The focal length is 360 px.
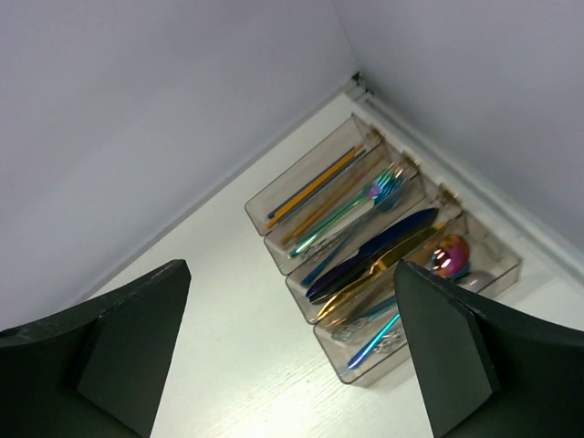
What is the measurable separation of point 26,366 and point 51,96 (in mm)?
573

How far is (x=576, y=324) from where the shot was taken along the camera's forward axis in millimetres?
363

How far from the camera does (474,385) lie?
0.274 ft

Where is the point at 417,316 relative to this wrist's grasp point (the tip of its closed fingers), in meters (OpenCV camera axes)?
(0.043, 0.013, -0.028)

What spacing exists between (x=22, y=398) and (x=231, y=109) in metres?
0.633

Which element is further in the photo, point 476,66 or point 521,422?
point 476,66

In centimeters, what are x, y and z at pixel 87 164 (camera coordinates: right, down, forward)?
(-34.0, -8.9, 60.2)

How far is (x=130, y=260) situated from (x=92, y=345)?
2.350 ft

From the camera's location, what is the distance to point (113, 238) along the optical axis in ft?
2.394

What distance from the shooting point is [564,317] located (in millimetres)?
370

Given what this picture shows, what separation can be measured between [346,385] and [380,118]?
16.79 inches

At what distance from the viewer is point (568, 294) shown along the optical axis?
0.379 m

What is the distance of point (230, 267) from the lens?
0.606 m

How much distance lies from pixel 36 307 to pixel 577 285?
37.11 inches

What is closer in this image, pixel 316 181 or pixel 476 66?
pixel 476 66

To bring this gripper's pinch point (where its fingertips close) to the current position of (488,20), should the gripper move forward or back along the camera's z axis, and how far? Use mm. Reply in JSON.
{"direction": "forward", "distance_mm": 162}

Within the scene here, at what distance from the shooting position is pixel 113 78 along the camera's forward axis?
53.0 centimetres

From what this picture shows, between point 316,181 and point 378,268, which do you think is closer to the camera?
point 378,268

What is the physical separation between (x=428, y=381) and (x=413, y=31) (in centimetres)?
43.6

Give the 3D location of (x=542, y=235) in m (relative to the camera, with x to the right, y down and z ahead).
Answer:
(0.305, 0.022, 0.427)

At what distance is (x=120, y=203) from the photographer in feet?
2.237

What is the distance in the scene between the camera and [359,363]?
42.1 centimetres

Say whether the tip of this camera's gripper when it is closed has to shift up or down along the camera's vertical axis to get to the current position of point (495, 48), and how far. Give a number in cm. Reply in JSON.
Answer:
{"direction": "up", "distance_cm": 17.7}

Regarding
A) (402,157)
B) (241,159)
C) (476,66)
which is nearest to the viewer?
(476,66)

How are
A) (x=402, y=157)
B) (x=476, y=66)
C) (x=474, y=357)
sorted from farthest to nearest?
1. (x=402, y=157)
2. (x=476, y=66)
3. (x=474, y=357)

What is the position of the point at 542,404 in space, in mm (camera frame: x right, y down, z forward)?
(45, 33, 62)

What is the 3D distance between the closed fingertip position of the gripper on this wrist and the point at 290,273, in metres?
0.401
